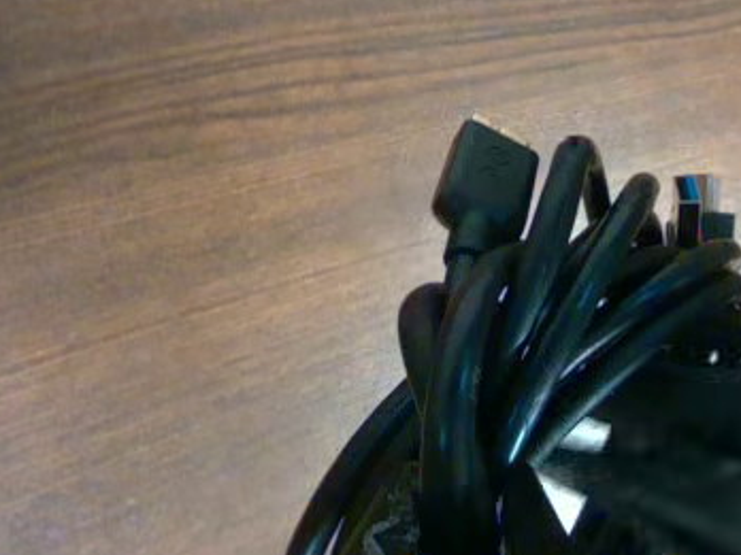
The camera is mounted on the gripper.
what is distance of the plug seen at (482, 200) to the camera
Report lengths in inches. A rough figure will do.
4
